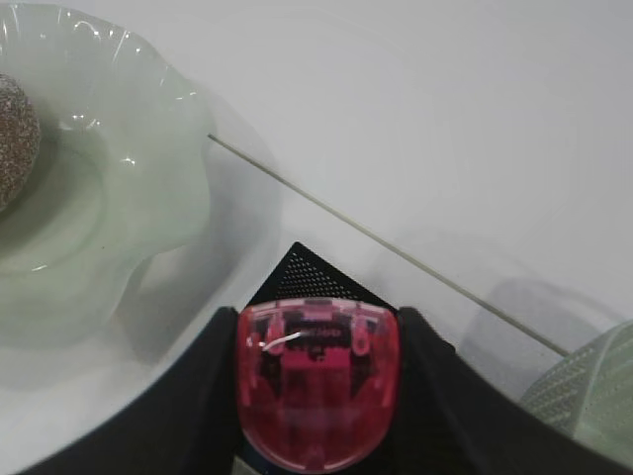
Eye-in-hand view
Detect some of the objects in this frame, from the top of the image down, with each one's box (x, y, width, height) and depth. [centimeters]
1. pale green bowl: [0, 4, 210, 340]; 30.2 cm
2. brown round fruit: [0, 74, 41, 136]; 25.6 cm

